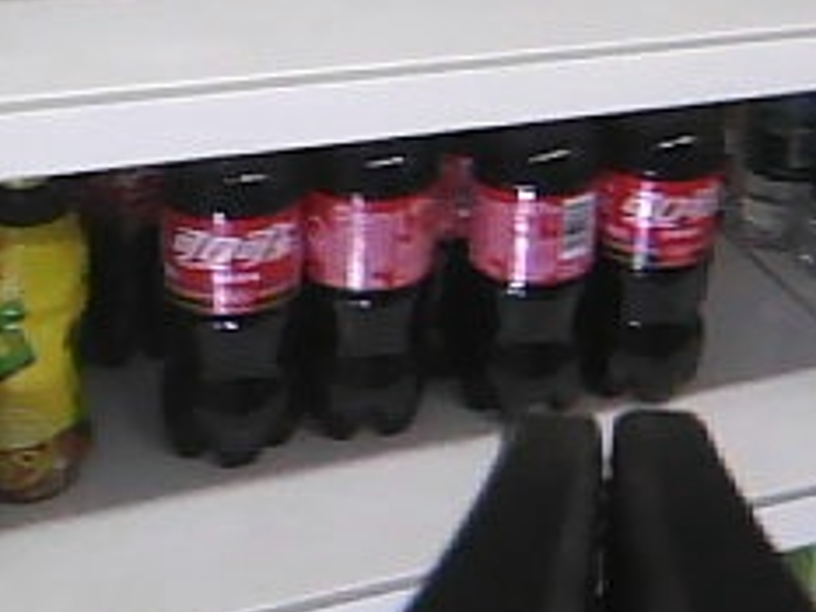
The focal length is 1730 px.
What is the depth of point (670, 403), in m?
1.112
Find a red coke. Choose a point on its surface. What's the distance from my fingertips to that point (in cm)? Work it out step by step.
Where the fingertips would meet: at (606, 541), depth ≈ 12.0 cm
Red coke: at (229, 211), depth ≈ 94.4 cm
Forward = object depth − fingertip depth = 94.4 − 12.0 = 82.4 cm
Right of the fingertips ≈ -20.4 cm
Down from the fingertips ≈ 2.5 cm
Straight-line distance = √(forward² + right² + down²) = √(82.4² + (-20.4)² + 2.5²) = 84.9 cm
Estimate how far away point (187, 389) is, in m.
0.990
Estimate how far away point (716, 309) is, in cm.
122.3
